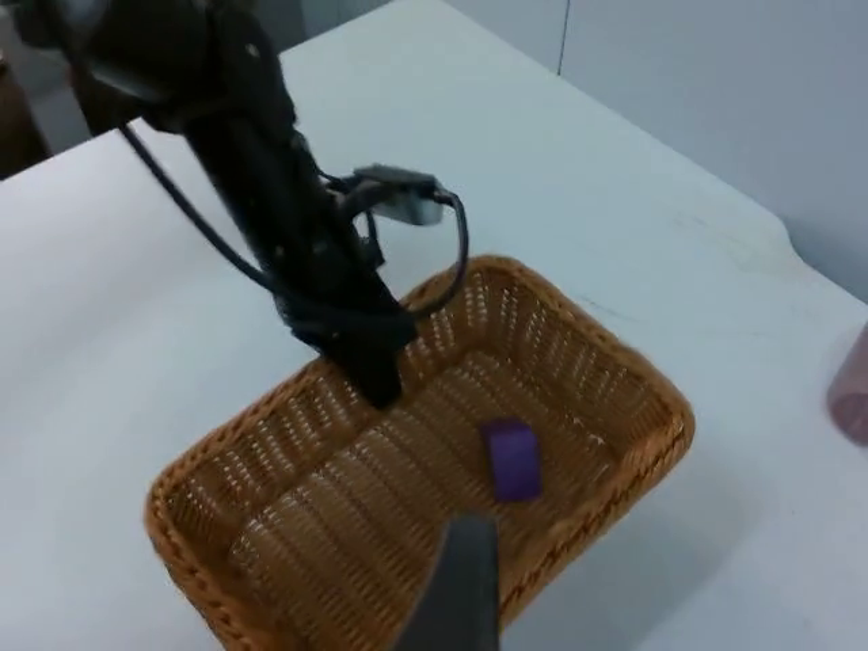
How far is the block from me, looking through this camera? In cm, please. 54.4 centimetres
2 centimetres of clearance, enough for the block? No
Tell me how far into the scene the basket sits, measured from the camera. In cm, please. 52.6 centimetres
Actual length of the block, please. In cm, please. 5.8 centimetres
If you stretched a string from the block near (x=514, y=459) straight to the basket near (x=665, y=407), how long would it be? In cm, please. 10.2 centimetres
